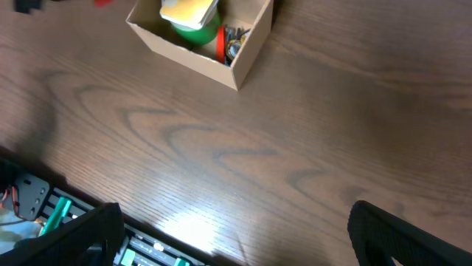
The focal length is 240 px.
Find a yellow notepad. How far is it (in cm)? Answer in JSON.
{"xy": [186, 12], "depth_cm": 35.7}
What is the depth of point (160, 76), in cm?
45.7
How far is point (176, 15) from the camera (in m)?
0.36
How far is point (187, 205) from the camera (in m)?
0.41
